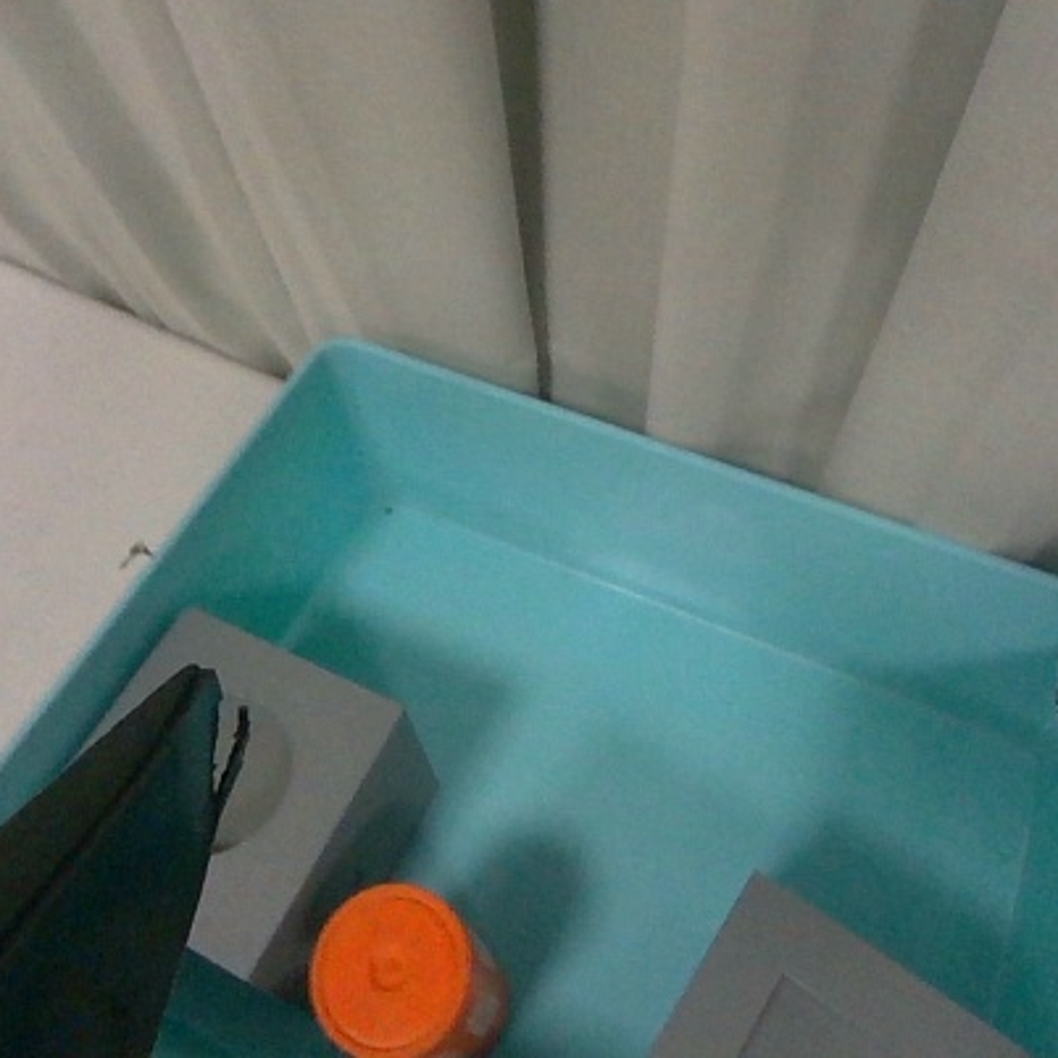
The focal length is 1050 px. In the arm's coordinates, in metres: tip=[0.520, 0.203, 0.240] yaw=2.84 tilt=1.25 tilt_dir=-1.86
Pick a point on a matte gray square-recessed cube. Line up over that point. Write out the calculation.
Matte gray square-recessed cube: pixel (788, 980)
Where the gripper would land: below the image
Offset right in the image ~ 0.055 m
Offset up in the image ~ 0.028 m
Image right, in the arm's axes = (cos(yaw), sin(yaw)) = (cos(2.84), sin(2.84)) = (-0.955, 0.297)
Image up, in the arm's axes = (-sin(yaw), cos(yaw)) = (-0.297, -0.955)
Move = offset right * image right + offset up * image up = 0.055 * (-0.955, 0.297) + 0.028 * (-0.297, -0.955) = (-0.061, -0.010) m
Goal = tip + move = (0.520, 0.203) + (-0.061, -0.010) = (0.459, 0.193) m
Length of the move = sqrt((-0.061)**2 + (-0.010)**2) = 0.062 m
Lined up already (within 0.02 m)? 0.062 >= 0.02, so no
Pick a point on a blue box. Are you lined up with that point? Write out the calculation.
Blue box: pixel (682, 675)
Where the gripper would land: below the image
Offset right in the image ~ 0.044 m
Offset up in the image ~ 0.160 m
Image right, in the arm's axes = (cos(yaw), sin(yaw)) = (cos(2.84), sin(2.84)) = (-0.955, 0.297)
Image up, in the arm's axes = (-sin(yaw), cos(yaw)) = (-0.297, -0.955)
Move = offset right * image right + offset up * image up = 0.044 * (-0.955, 0.297) + 0.160 * (-0.297, -0.955) = (-0.090, -0.140) m
Goal = tip + move = (0.520, 0.203) + (-0.090, -0.140) = (0.430, 0.063) m
Length of the move = sqrt((-0.090)**2 + (-0.140)**2) = 0.166 m
Lined up (within 0.02 m)? 0.166 >= 0.02, so no
